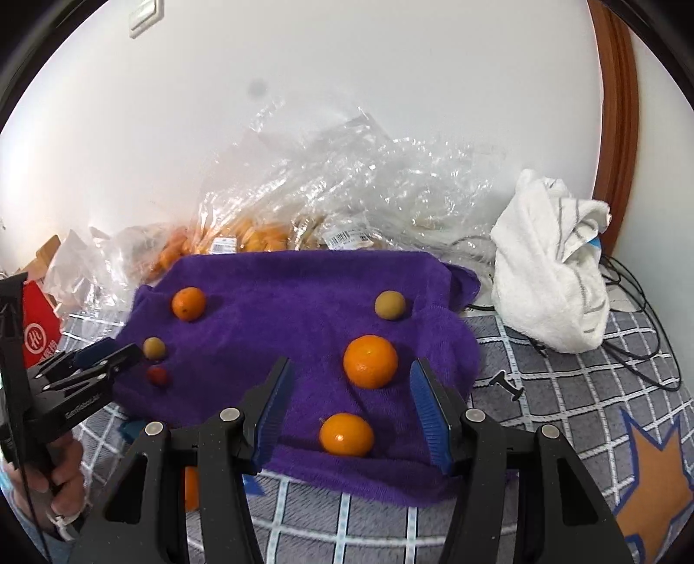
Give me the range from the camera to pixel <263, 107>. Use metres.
Approximately 0.310 m.
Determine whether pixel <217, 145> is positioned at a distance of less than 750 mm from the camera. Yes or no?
Yes.
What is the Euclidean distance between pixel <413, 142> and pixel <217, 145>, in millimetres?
Looks like 308 mm.
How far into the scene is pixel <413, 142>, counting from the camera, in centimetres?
Estimated at 28.4 cm.
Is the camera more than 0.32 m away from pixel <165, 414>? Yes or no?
No.
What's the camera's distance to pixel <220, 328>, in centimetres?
Somewhere near 25.4 cm.
